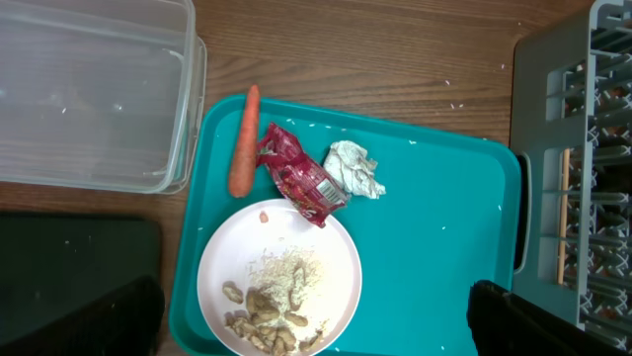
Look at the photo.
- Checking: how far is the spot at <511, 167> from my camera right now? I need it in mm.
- About 423mm.
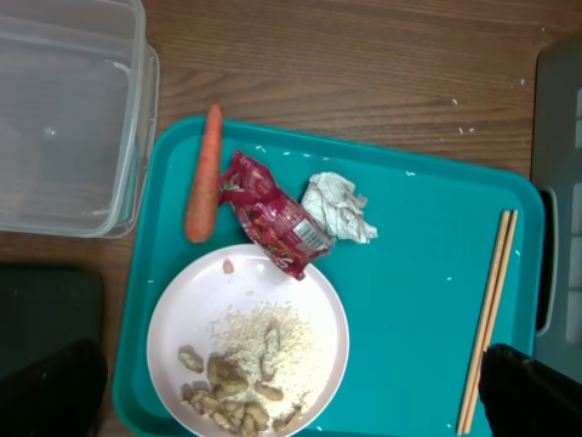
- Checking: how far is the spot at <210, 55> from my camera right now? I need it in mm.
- About 396mm.
